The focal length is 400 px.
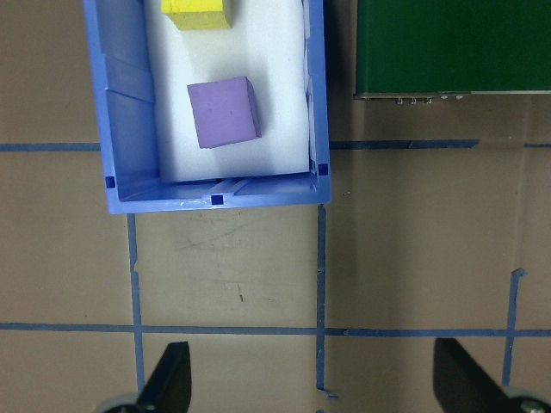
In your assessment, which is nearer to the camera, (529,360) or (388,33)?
(388,33)

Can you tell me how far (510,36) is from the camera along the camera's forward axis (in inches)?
15.17

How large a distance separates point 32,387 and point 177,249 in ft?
0.947

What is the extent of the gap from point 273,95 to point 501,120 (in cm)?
26.5

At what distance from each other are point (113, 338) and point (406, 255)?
15.50 inches

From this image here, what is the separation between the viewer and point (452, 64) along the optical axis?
1.284ft

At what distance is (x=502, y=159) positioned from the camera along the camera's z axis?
46.5cm

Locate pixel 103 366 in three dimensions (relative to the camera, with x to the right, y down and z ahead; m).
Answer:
(-0.234, 0.214, 0.532)

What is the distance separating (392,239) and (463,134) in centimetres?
14.8

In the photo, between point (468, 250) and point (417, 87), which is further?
point (468, 250)

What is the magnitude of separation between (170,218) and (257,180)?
13.2 cm

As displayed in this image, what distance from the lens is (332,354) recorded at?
1.678 ft

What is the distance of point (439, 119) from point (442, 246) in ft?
0.499

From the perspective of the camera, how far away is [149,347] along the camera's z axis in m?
0.524

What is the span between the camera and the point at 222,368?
1.715 ft

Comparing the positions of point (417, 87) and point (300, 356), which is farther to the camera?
point (300, 356)

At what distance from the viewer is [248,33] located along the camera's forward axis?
16.74 inches

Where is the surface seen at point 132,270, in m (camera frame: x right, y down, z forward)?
(-0.188, 0.082, 0.510)

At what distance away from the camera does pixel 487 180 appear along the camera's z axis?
1.540ft

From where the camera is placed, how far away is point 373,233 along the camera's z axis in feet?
1.594

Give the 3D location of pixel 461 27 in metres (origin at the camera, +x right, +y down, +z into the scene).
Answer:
(0.178, -0.175, 0.386)
